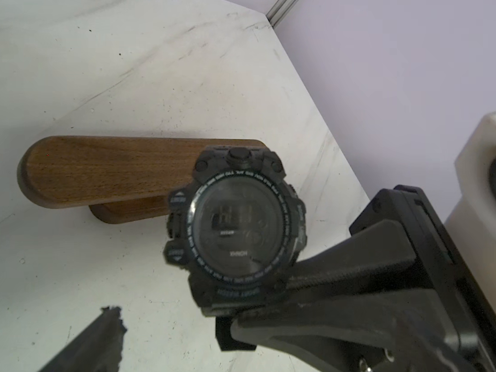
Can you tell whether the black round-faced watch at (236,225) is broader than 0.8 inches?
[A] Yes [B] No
A

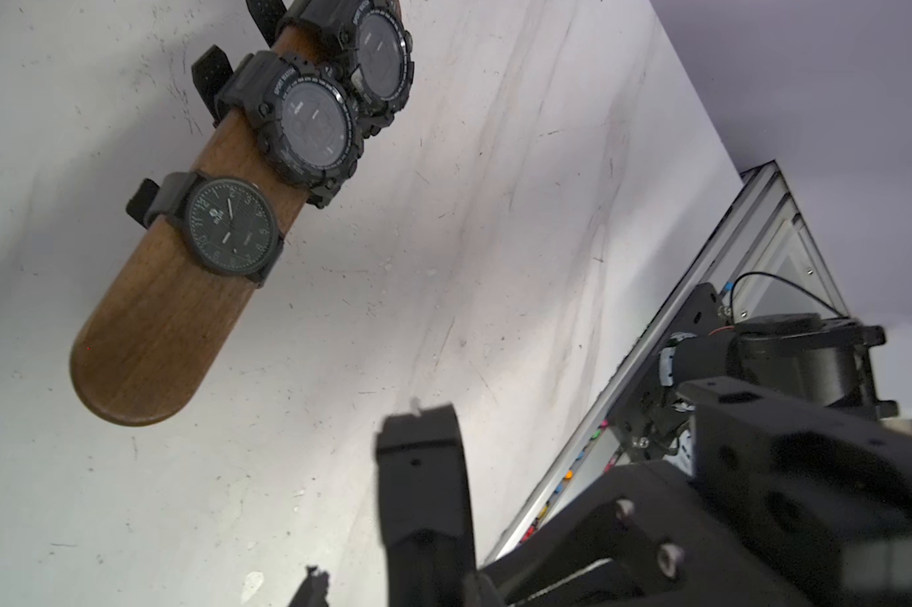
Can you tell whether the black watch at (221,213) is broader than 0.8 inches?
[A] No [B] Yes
B

